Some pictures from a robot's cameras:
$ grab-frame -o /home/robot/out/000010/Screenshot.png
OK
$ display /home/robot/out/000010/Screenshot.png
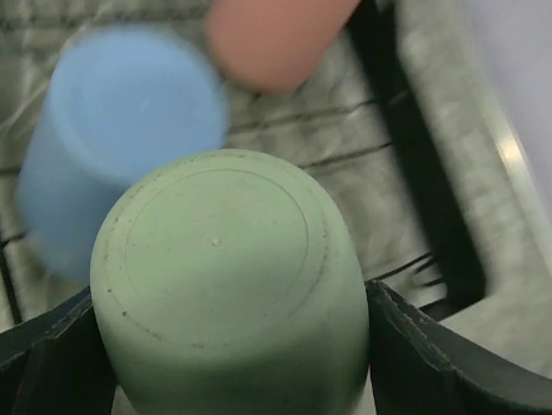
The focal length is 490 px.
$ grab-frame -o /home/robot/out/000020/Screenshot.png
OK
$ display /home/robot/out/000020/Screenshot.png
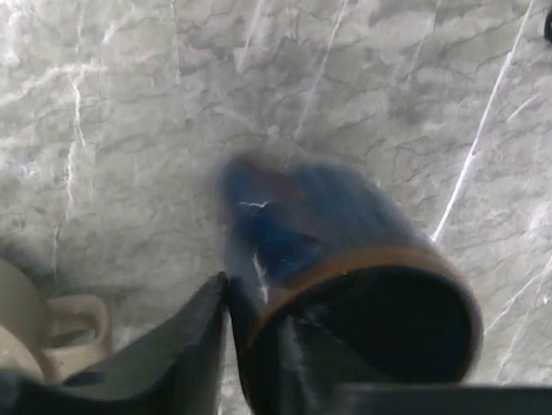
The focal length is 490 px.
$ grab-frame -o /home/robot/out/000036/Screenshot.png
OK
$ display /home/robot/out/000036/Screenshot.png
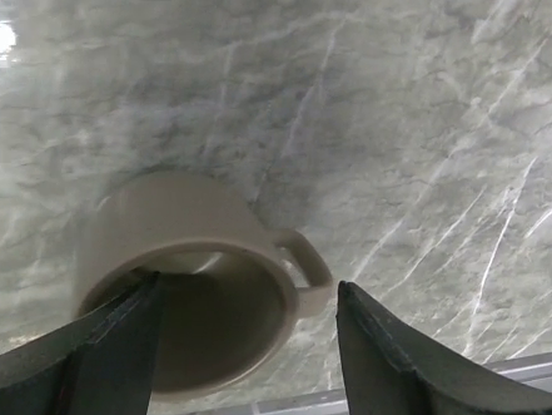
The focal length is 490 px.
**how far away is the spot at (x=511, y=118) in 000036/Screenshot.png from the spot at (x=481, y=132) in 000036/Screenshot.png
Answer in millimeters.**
14

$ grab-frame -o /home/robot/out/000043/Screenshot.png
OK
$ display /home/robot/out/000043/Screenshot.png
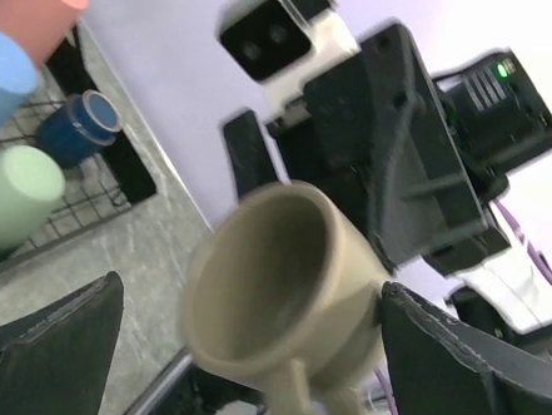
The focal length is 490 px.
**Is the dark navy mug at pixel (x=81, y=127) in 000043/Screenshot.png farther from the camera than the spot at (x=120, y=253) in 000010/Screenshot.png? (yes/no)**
yes

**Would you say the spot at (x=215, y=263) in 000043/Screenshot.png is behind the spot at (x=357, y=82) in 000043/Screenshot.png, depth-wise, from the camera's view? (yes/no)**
no

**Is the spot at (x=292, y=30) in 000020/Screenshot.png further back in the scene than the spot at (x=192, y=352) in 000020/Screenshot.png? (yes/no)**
yes

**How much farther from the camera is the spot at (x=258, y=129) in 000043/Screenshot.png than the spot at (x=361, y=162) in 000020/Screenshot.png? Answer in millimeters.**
61

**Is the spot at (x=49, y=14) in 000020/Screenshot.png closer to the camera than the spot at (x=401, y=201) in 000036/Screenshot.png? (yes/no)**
yes

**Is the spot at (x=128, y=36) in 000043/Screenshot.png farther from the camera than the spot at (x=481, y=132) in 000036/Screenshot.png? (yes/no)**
yes

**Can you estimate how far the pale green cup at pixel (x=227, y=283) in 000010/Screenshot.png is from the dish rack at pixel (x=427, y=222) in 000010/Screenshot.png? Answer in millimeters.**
293

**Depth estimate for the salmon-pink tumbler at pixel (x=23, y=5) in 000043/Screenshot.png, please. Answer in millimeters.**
489

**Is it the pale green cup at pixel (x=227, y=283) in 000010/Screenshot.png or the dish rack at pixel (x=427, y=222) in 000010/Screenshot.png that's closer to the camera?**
pale green cup

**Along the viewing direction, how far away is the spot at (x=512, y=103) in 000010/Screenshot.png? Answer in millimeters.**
534

